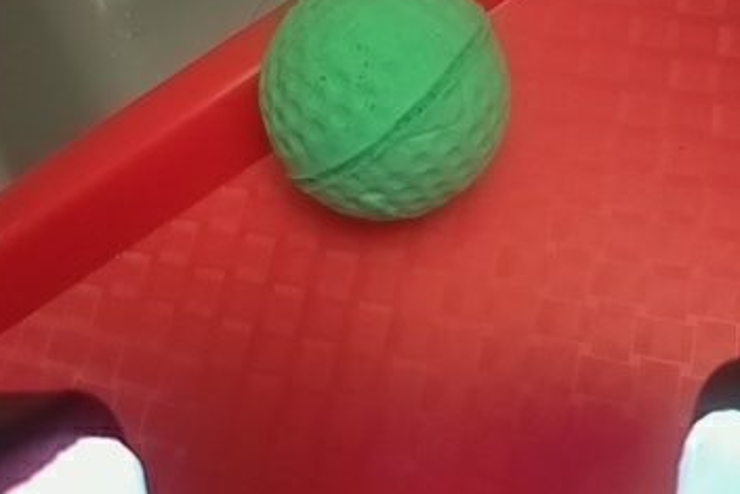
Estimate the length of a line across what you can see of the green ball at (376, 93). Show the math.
Physical size ≈ 4.0 cm
Edges: (261, 93), (507, 93)
Size in the image = 507 - 261 = 246 px
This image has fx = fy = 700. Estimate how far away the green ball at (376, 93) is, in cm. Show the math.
Distance from the camera = focal length × physical size / size in the image = 700 × 4.0 / 246 = 11.4 cm
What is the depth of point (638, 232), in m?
0.126
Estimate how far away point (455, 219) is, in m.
0.131
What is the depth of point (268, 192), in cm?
13.7
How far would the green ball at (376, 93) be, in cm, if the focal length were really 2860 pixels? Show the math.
Distance from the camera = focal length × physical size / size in the image = 2860 × 4.0 / 246 = 46.5 cm
